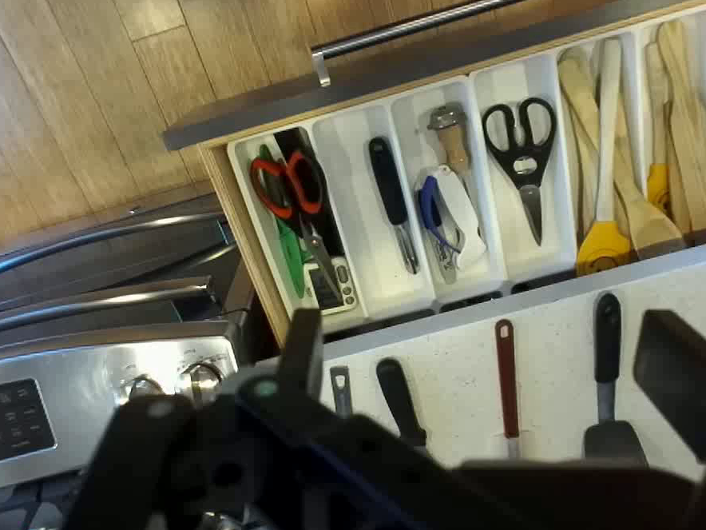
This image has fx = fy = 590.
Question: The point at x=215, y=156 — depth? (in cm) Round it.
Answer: 65

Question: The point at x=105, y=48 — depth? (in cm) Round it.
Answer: 142

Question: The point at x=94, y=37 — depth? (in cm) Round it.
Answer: 140

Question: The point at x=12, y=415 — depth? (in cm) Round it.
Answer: 71

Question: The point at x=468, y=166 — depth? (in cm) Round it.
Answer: 70

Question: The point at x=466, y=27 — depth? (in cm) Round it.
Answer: 63

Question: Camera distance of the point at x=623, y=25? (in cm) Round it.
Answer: 59

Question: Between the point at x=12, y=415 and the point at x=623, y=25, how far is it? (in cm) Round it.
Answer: 81

